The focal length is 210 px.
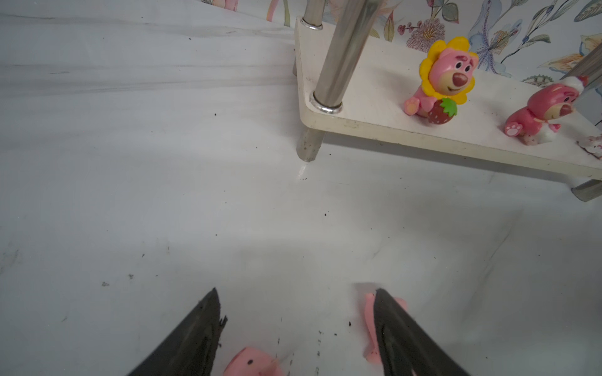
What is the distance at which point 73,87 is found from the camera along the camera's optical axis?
8.25 inches

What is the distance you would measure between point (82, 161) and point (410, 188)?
321 mm

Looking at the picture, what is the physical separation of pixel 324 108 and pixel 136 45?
26.9cm

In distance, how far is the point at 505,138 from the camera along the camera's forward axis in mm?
236

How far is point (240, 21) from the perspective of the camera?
1.251ft

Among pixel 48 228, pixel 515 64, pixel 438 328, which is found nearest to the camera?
pixel 48 228

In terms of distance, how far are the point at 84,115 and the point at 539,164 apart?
18.75 inches

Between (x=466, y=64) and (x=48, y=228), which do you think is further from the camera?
(x=466, y=64)

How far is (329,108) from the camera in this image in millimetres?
178

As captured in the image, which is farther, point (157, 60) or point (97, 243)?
point (157, 60)

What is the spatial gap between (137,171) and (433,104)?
0.265 meters

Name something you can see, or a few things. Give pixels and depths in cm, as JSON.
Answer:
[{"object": "fallen pig", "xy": [252, 362], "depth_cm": 12.7}]

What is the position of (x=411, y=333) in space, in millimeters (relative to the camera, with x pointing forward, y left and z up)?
(68, -37, -46)

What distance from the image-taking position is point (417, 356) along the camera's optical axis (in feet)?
0.205

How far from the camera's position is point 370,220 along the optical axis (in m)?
0.212

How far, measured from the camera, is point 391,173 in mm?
257

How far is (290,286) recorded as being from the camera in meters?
0.160

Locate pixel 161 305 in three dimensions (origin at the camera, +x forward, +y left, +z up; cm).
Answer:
(13.5, 8.7, -7.4)
